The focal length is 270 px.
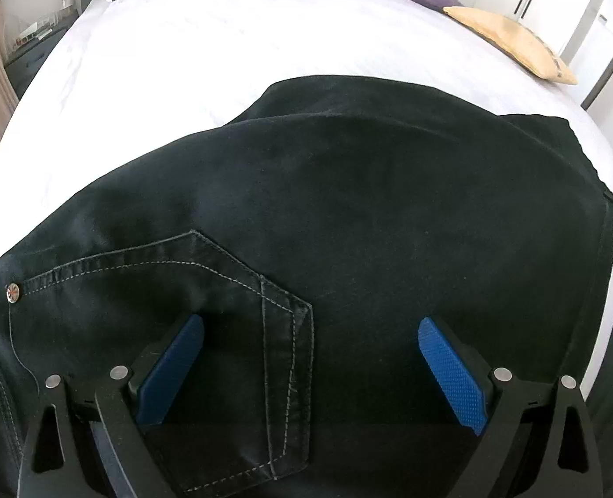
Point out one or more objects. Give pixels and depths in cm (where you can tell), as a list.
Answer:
- small metal rivet [12, 292]
- bed [230, 44]: 30.4 cm
- stitched back pocket [166, 330]

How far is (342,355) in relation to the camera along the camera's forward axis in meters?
0.115

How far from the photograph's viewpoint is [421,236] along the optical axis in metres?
0.136

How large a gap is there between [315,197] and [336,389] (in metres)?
0.096

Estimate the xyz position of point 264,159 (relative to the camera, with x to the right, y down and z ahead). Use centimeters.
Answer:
(-2.4, -5.1, 14.8)

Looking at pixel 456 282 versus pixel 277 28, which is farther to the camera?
pixel 277 28

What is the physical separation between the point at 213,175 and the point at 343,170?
0.244 ft

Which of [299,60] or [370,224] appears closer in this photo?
[370,224]

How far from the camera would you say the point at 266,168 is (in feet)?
0.480

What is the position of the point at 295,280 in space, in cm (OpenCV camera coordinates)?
(-0.5, 1.5, 12.8)

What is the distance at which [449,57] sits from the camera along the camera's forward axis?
1.247ft

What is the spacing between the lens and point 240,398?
0.104m

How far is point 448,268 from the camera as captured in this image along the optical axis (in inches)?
5.11

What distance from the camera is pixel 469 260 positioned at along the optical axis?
0.132 m

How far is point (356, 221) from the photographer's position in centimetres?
13.8

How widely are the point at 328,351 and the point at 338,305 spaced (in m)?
0.022

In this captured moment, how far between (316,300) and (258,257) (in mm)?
35
